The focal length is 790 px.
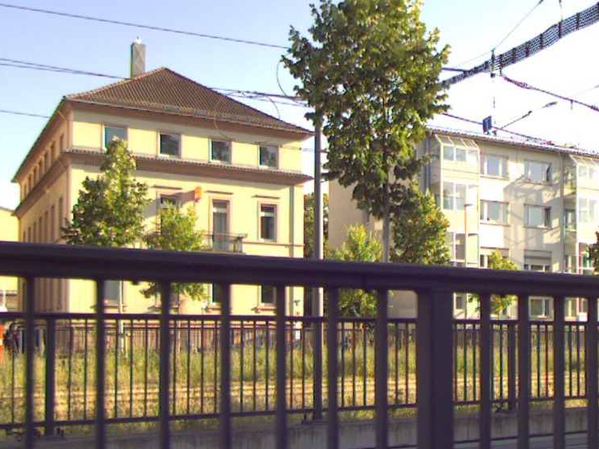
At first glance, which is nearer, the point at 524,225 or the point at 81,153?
the point at 81,153

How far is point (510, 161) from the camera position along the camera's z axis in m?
53.4

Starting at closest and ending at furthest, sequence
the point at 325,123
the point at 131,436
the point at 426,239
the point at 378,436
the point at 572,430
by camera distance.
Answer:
1. the point at 131,436
2. the point at 378,436
3. the point at 572,430
4. the point at 325,123
5. the point at 426,239

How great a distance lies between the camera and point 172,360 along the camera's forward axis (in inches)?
754

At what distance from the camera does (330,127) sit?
10.1 m

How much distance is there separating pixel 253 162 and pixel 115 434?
38.8 m

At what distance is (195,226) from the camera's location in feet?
118

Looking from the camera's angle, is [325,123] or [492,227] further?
[492,227]

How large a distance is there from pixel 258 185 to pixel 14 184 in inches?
980

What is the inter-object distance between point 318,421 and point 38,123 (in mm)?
42454

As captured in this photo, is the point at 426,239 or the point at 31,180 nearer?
the point at 426,239

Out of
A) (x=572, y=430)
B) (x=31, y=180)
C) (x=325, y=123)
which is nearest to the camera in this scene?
(x=572, y=430)

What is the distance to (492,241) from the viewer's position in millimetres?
45613

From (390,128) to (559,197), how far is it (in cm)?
4840

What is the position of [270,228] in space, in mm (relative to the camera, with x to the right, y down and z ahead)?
(-1568, 293, 45411)

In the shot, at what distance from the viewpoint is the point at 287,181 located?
4605 centimetres

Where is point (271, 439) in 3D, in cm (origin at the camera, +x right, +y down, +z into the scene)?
(-26, 190, 715)

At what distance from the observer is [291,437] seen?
23.8 ft

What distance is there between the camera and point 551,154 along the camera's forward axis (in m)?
55.0

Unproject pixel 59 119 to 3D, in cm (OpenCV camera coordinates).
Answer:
(-1250, -520, 4344)

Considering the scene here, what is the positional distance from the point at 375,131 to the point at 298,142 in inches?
1447

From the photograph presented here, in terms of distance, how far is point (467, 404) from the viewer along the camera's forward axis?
31.6 ft

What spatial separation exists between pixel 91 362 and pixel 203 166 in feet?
84.9
